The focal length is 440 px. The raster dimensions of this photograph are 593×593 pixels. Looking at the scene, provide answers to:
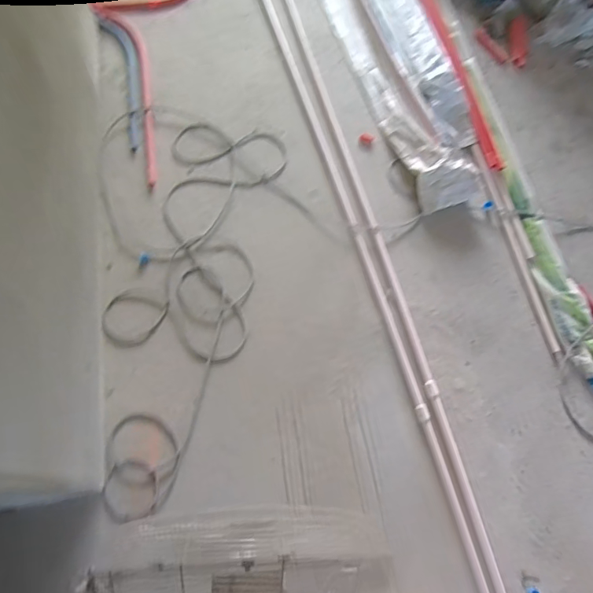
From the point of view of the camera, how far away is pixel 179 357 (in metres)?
1.19

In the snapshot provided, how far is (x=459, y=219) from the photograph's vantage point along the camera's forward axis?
143.7 cm

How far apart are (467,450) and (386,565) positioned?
1.133 ft

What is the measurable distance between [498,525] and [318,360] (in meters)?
0.60

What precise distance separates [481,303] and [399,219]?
36.4 cm

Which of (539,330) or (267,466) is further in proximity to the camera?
(539,330)

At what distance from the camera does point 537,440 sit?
46.51 inches

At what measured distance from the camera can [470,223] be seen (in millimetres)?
1441

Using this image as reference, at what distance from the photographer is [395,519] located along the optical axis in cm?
107.2

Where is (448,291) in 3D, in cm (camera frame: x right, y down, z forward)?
(46.2, -1.6, 133.5)

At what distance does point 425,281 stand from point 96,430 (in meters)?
0.99

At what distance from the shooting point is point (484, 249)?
1.41 metres

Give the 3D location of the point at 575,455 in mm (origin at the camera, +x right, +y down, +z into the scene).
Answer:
(746, 426, 1177)

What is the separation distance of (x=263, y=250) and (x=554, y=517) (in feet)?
3.45

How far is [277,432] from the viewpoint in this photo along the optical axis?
3.731 ft

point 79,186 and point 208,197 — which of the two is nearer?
point 79,186

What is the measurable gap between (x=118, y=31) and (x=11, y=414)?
1615mm

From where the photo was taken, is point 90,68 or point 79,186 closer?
point 79,186

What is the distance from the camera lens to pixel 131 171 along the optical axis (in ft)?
4.61

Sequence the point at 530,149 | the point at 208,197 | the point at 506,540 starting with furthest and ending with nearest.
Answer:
the point at 530,149 > the point at 208,197 > the point at 506,540

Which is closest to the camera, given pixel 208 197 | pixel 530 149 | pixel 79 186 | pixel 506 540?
pixel 506 540

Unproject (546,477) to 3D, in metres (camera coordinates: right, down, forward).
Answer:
(0.654, 0.474, 1.150)

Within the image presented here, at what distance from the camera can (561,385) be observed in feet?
4.12
